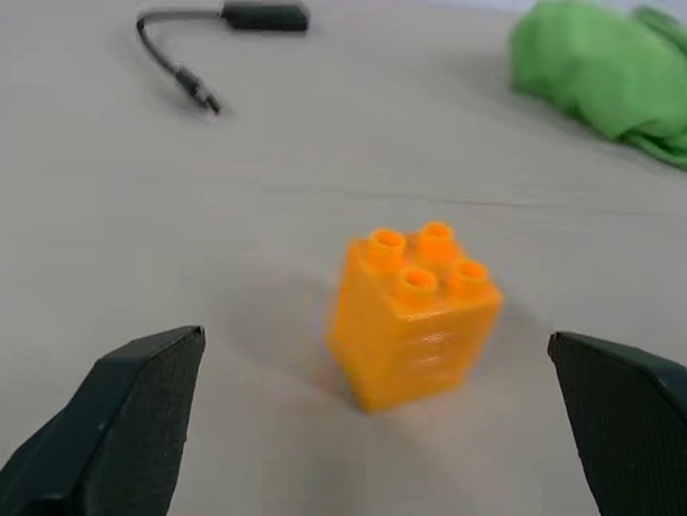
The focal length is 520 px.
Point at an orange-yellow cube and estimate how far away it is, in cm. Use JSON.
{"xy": [413, 315], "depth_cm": 12.9}
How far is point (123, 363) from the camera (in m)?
0.074
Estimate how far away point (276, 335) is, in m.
0.164
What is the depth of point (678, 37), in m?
0.322
